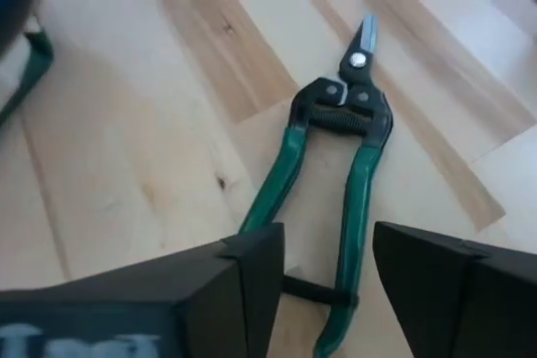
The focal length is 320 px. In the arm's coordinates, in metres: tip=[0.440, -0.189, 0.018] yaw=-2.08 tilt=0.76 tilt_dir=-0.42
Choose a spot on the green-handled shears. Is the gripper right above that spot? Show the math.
Green-handled shears: at (356, 203)
Where the gripper would land: (331, 253)
Error right in the picture ≈ 0.011 m
Error up in the picture ≈ 0.019 m
Picture right, in the arm's axes = (cos(yaw), sin(yaw)) = (cos(-2.08), sin(-2.08)) = (-0.487, -0.873)
Picture up, in the arm's axes = (-sin(yaw), cos(yaw)) = (0.873, -0.487)
Move = error right * picture right + error up * picture up = 0.011 * (-0.487, -0.873) + 0.019 * (0.873, -0.487) = (0.011, -0.019) m
Goal = tip + move = (0.440, -0.189) + (0.011, -0.019) = (0.451, -0.208) m
Distance to move = sqrt(0.011^2 + (-0.019)^2) = 0.022 m
Lined up (within 0.02 m)? 0.022 >= 0.02, so no
